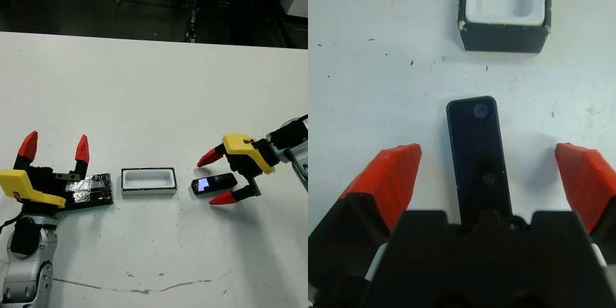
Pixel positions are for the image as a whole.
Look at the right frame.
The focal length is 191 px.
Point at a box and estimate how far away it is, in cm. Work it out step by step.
Pixel: (504, 24)
Edges: (457, 26), (550, 26)
Size in the image = 550 - 457 = 93 px
Real size ≈ 4.9 cm
Depth = focal length × real size / size in the image = 191 × 4.9 / 93 = 10.1 cm
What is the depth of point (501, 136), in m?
0.118
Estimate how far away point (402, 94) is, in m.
0.118
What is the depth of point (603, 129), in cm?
11.8
